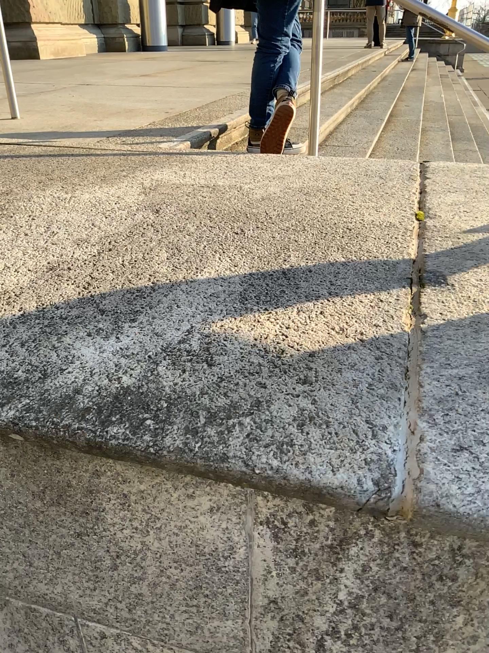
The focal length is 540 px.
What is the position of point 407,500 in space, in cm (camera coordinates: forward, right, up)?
(50, 15, -16)

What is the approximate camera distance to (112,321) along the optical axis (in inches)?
29.8

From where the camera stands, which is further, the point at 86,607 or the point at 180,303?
the point at 86,607

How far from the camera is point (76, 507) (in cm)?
83

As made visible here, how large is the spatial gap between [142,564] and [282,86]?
2156 millimetres

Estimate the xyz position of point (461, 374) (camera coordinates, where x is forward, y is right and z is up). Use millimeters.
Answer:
(633, 254, -65)

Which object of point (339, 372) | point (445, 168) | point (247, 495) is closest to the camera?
point (339, 372)

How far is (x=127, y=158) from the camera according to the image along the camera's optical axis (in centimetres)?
169

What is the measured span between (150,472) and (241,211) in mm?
619

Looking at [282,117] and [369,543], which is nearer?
[369,543]

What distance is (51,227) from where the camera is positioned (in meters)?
1.11

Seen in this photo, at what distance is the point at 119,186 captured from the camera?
1367mm

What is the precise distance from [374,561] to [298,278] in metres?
0.42

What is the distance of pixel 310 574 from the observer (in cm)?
74

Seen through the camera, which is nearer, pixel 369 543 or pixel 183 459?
pixel 183 459

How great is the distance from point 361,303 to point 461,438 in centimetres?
29

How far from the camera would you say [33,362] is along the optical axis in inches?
26.9

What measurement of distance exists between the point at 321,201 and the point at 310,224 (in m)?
0.17

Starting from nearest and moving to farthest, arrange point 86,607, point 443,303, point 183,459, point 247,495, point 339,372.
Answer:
point 183,459 → point 339,372 → point 247,495 → point 443,303 → point 86,607

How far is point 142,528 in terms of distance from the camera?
31.6 inches

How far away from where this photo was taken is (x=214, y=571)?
81 cm

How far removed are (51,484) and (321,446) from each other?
1.57ft

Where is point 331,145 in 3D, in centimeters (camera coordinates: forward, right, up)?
(350, 57, 112)
